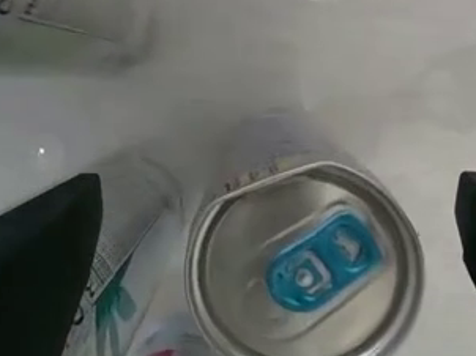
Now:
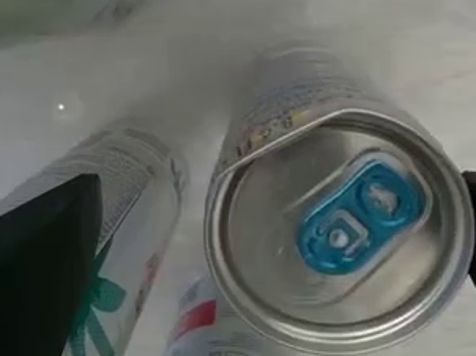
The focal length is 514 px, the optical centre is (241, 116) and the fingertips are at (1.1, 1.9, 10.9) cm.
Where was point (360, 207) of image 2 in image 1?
[326, 252]
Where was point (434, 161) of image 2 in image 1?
[394, 218]
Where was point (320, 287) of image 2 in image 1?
[282, 323]
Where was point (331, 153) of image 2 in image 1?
[306, 200]
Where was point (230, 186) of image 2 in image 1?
[215, 217]
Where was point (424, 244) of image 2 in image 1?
[379, 293]
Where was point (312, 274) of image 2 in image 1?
[276, 310]
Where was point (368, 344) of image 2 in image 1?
out of view
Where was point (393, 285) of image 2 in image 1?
[348, 329]
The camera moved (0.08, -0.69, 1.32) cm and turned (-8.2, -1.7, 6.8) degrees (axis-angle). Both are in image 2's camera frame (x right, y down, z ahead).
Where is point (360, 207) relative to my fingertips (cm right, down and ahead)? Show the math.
Match in image 1: (326, 252)
Lens distortion: small
Without the rotation = (326, 252) rotated by (8.2, 1.7, -6.8) degrees = (350, 165)
Parallax in y = 165 - 207 = -42 px
Pixels from centre = 165 - 116 = 49 px
Depth = (focal length * move down - pixels from centre * move ahead) / parallax = (514 * (-0.69) - 49 * 1.32) / (-42) = (-354.66 - 64.68) / (-42) = -419.34 / (-42) = 10.0 cm
Right of the camera = (x - centre x) * depth / focal length = (360 - 241) * 10.0 / 514 = 2.3 cm
Down from the camera = (y - centre y) * depth / focal length = (207 - 116) * 10.0 / 514 = 1.8 cm
From the fingertips = (right, down, depth) - fingertips = (2.3, 1.8, 10.0) - (1.1, 1.9, 10.9) = (1.2, -0.1, -0.9) cm
Between the fingers? yes
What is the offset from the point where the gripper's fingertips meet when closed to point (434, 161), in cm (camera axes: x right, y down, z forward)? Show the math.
Match in image 1: (394, 218)
Lens distortion: small
Without the rotation = (394, 218) rotated by (8.2, 1.7, -6.8) degrees = (415, 124)
Parallax in y = 124 - 161 = -37 px
Pixels from centre = 124 - 116 = 8 px
Depth = (focal length * move down - pixels from centre * move ahead) / parallax = (514 * (-0.69) - 8 * 1.32) / (-37) = (-354.66 - 10.56) / (-37) = -365.22 / (-37) = 9.9 cm
Right of the camera = (x - centre x) * depth / focal length = (434 - 241) * 9.9 / 514 = 3.7 cm
Down from the camera = (y - centre y) * depth / focal length = (161 - 116) * 9.9 / 514 = 0.9 cm
From the fingertips = (right, down, depth) - fingertips = (3.7, 0.9, 9.9) - (1.1, 1.9, 10.9) = (2.6, -1.0, -1.0) cm
Between the fingers? maybe
